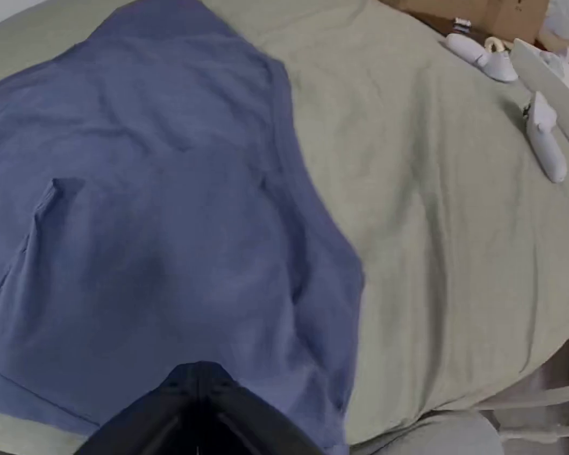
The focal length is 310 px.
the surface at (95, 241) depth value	18 cm
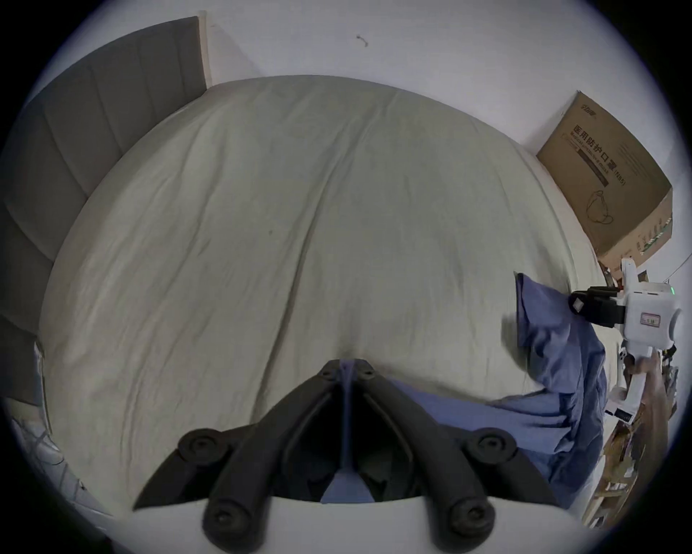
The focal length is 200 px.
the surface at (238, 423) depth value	11 cm
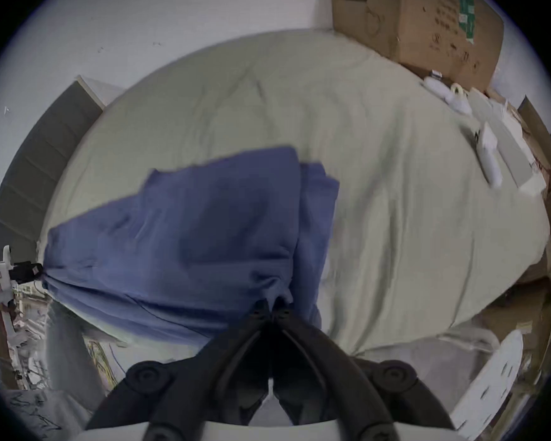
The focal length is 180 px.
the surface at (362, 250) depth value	14 cm
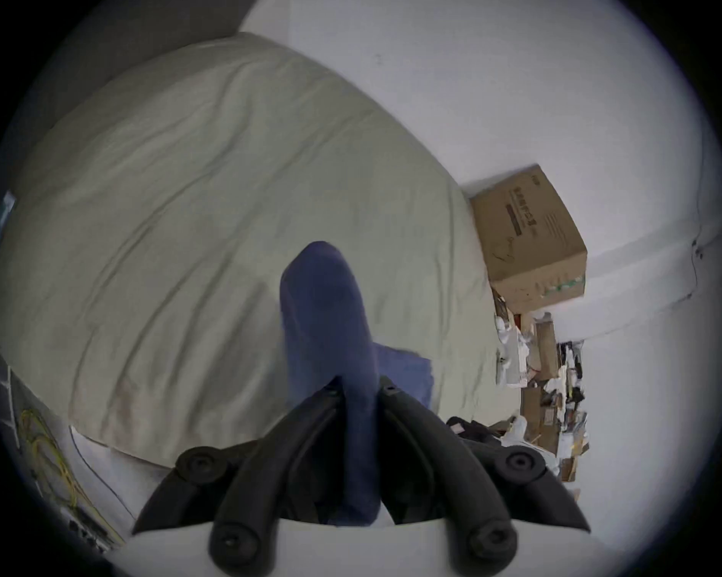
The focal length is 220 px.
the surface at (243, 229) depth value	25 cm
